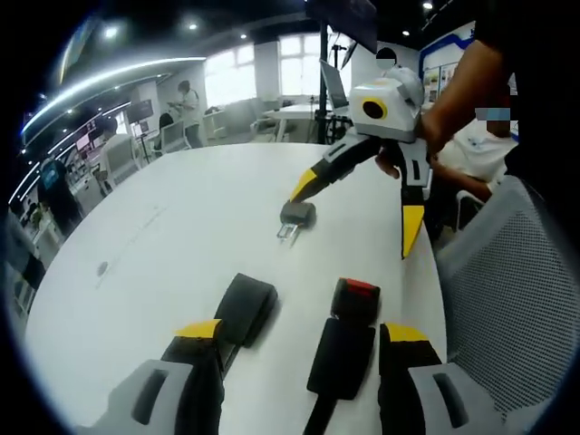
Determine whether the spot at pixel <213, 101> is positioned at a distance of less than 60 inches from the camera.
No.
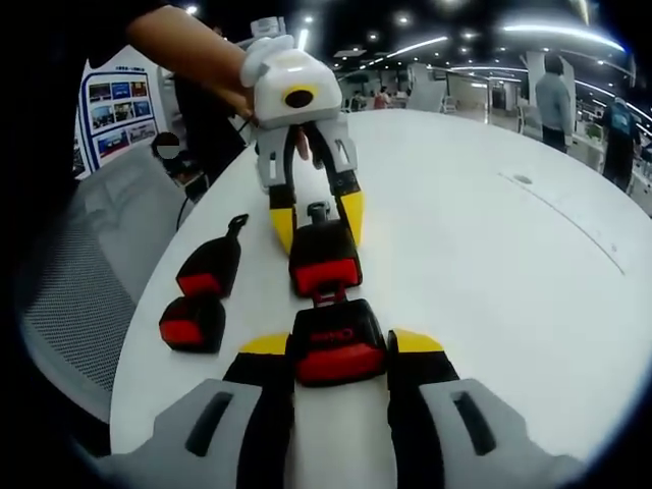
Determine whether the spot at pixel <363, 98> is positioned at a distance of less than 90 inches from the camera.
No.
